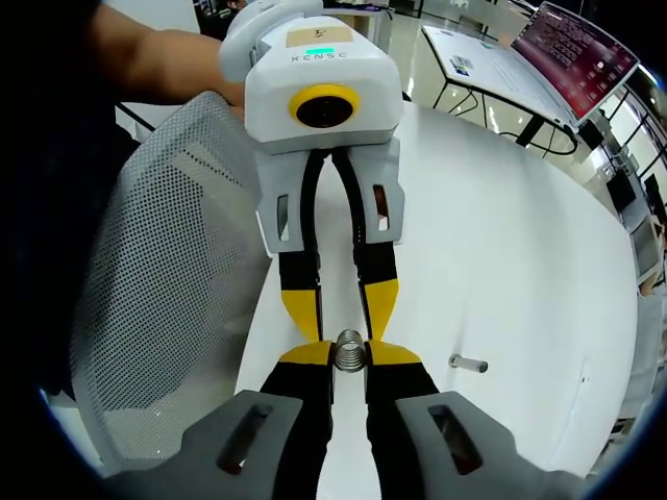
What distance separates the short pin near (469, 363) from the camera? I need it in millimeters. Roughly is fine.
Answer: 167mm
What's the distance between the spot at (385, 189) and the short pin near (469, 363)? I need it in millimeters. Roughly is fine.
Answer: 181mm
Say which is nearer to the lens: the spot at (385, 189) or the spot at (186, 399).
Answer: The spot at (385, 189)
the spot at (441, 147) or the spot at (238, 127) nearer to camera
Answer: The spot at (238, 127)
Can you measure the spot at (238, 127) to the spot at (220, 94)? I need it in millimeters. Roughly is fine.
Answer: 45mm
